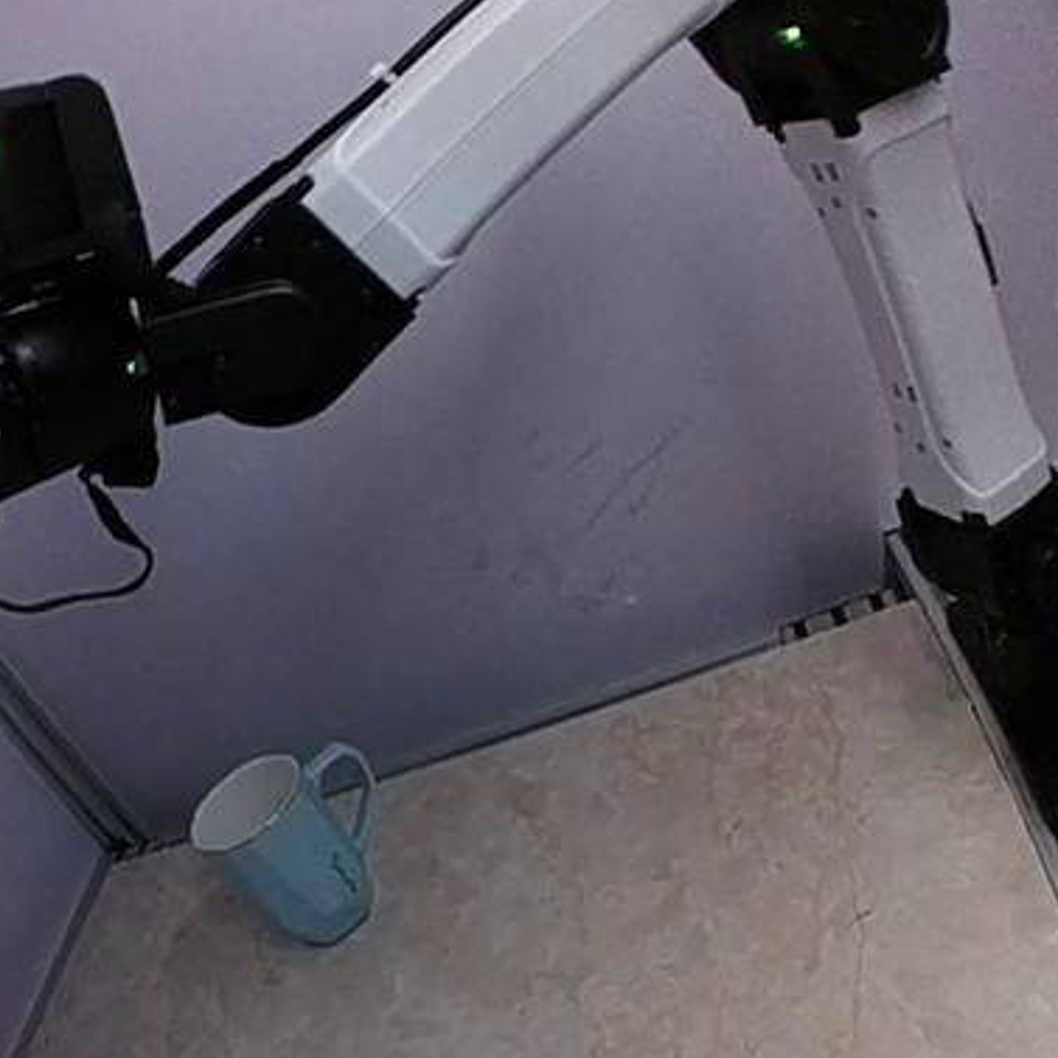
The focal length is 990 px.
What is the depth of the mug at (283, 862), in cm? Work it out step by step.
Physical size ≈ 11.2 cm
Endpoints: (283, 753), (283, 930)
Apparent size = 930 − 753 = 177 px
Distance = focal length × physical size / apparent size = 990 × 11.2 / 177 = 62.6 cm
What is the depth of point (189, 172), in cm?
58.8
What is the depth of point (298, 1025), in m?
0.582
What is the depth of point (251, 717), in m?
0.841
